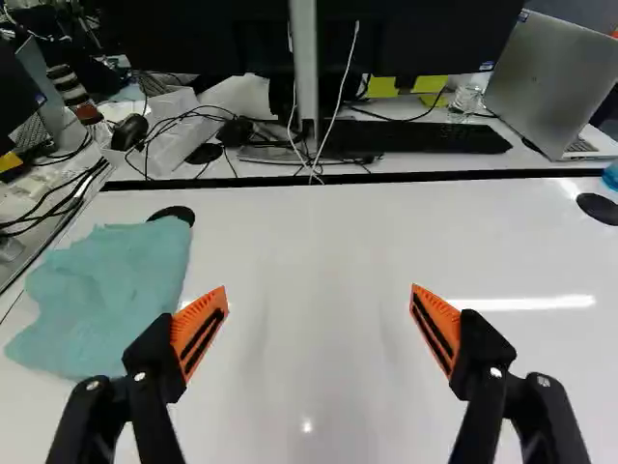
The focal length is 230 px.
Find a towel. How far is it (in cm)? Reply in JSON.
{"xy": [114, 291], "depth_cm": 31.2}
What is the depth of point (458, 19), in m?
0.41
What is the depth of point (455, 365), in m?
0.12
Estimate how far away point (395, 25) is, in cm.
41.1
